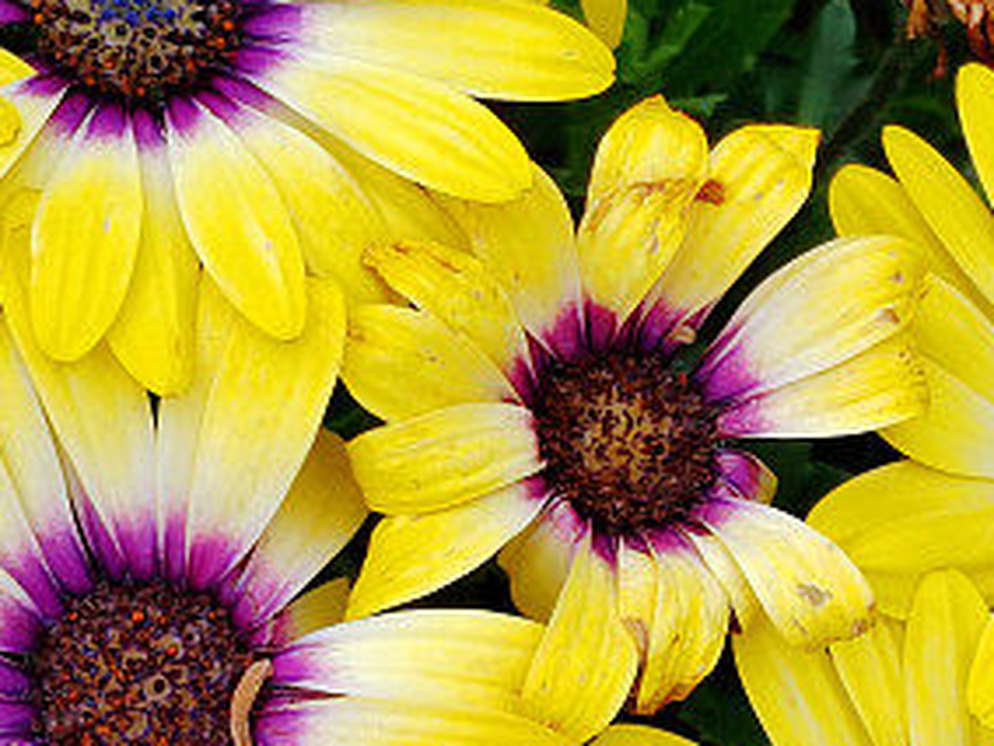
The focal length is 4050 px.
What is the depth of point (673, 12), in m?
0.339
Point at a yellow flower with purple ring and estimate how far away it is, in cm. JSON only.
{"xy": [110, 723], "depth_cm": 28.4}
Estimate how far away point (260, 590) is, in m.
0.287
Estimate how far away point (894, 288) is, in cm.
28.3
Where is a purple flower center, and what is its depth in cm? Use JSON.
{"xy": [145, 691], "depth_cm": 28.5}
